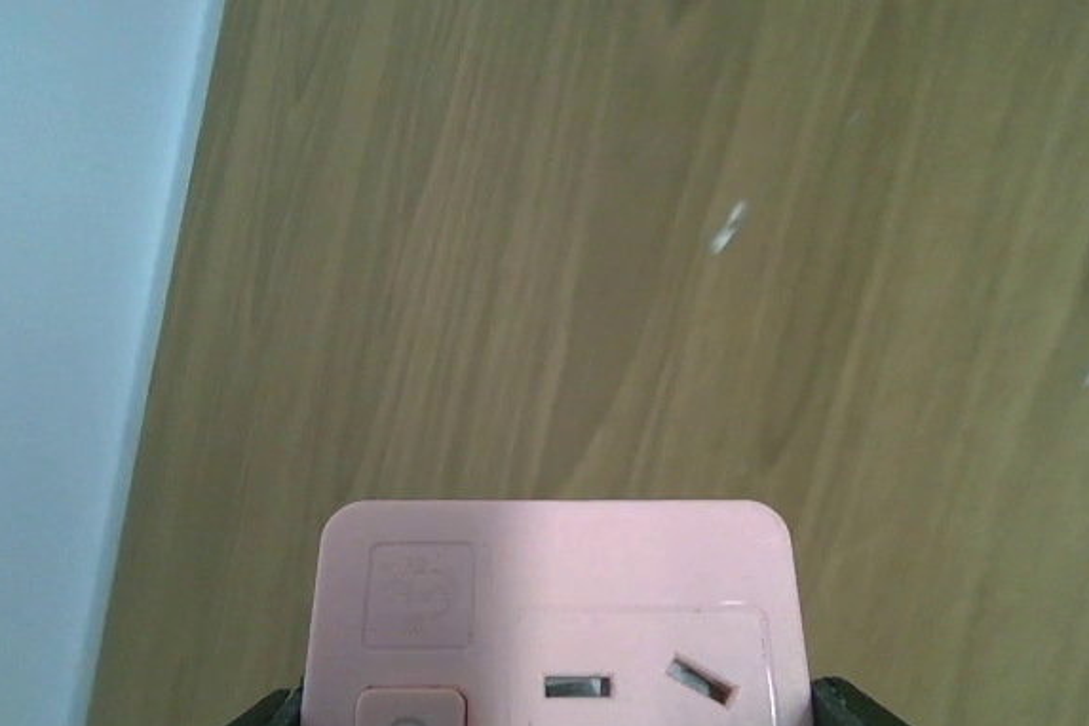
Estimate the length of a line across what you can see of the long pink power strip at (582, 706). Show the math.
True size ~ 5.9 cm
Edge pixels: (303, 706), (810, 706)
Size in the image = 810 - 303 = 507 px
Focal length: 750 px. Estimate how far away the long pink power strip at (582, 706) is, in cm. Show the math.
Distance = focal length * true size / size in the image = 750 * 5.9 / 507 = 8.7 cm
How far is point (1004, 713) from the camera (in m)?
0.208
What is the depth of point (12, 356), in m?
0.318
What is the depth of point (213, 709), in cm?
33.0
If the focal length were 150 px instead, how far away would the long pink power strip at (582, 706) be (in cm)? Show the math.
Distance = focal length * true size / size in the image = 150 * 5.9 / 507 = 1.7 cm
